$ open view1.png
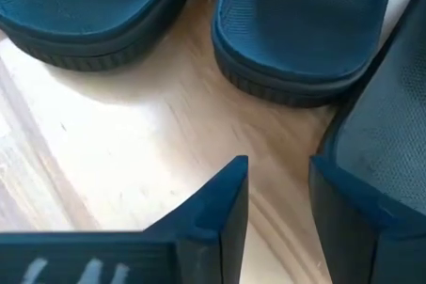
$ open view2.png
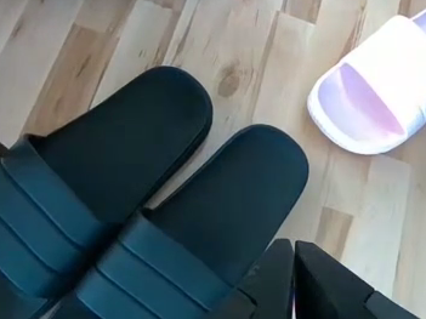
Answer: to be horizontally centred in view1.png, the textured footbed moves left.
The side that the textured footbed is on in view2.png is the left.
